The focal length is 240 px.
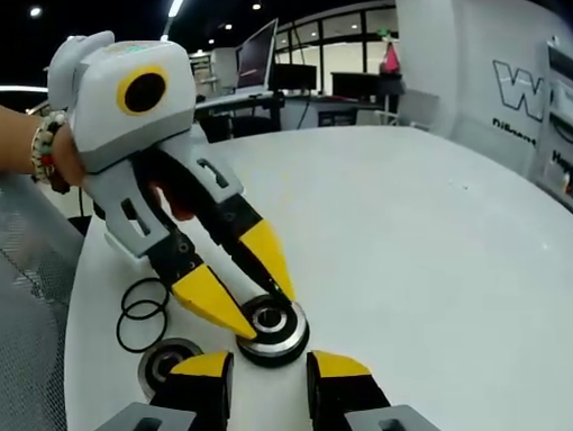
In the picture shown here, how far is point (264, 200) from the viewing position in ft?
0.94

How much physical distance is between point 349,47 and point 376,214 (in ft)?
12.31

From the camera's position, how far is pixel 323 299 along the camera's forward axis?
0.528ft

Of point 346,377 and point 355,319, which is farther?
point 355,319

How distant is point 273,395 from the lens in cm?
10.1

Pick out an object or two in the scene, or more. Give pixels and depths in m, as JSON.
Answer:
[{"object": "metal wheel", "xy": [275, 333], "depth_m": 0.116}]

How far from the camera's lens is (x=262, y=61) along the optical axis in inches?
22.95

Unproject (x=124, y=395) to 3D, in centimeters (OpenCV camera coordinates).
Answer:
(-9.6, 10.6, 8.6)

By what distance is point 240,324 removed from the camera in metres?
0.11

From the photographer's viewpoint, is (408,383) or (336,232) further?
(336,232)

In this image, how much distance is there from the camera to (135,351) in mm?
114

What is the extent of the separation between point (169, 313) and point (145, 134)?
0.12 m

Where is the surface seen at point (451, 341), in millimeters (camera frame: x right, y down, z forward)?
(120, 85, 121)

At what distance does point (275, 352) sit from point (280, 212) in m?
0.17

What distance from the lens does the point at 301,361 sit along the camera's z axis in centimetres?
12.0

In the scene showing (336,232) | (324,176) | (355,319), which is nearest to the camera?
(355,319)

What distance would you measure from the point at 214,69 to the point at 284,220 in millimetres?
4787

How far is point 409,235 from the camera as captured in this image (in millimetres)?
228
